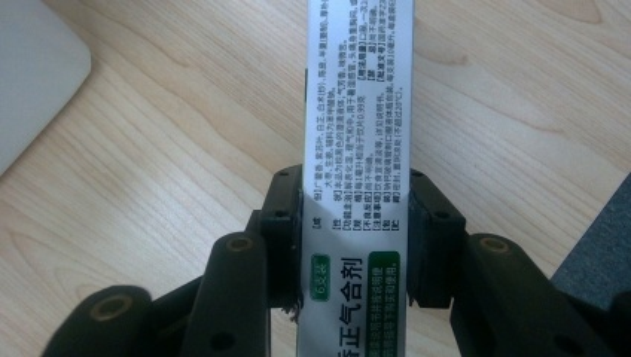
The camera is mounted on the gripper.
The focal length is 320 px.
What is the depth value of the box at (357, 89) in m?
0.087 m.

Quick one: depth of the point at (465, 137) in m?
0.175 m.

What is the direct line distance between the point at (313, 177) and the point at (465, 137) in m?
0.122 m.

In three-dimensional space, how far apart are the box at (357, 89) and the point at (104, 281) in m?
0.171 m.

